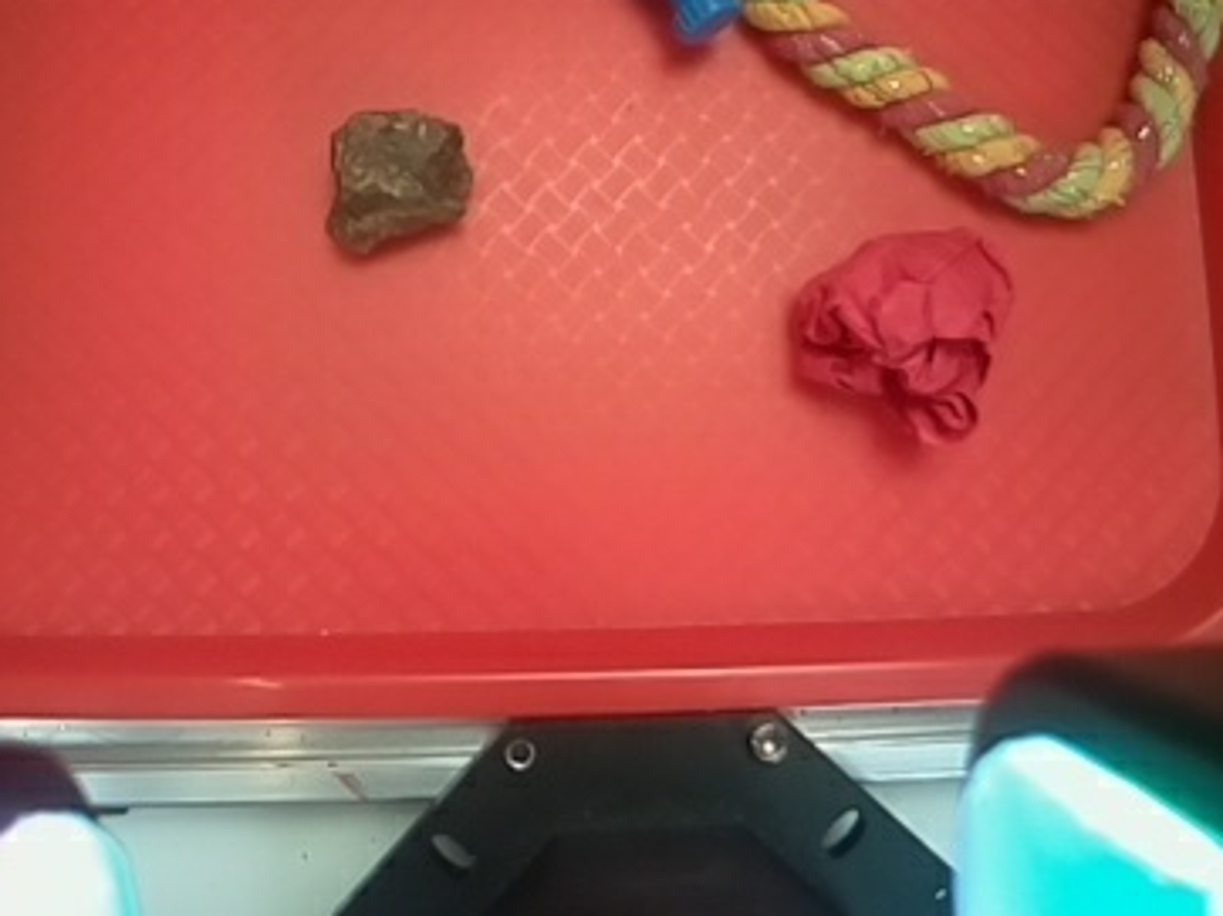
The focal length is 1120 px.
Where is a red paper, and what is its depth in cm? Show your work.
Pixel: (900, 322)
Opposite edges: (801, 293), (992, 350)
Size in the image = √((992 - 801)² + (350 - 293)²) = 199 px
True size ≈ 4.7 cm
Depth = focal length · true size / size in the image = 1120 · 4.7 / 199 = 26.5 cm
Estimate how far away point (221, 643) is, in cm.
27.6
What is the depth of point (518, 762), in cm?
26.2
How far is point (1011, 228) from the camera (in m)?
0.293
